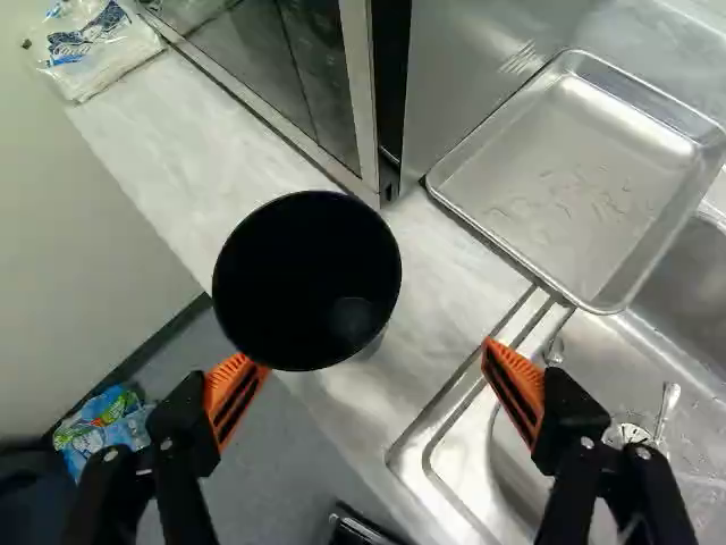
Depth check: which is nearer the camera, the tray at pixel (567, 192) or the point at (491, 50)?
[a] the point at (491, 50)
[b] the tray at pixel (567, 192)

a

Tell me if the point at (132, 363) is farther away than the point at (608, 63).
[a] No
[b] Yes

b

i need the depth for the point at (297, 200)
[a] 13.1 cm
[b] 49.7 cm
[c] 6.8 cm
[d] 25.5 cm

a

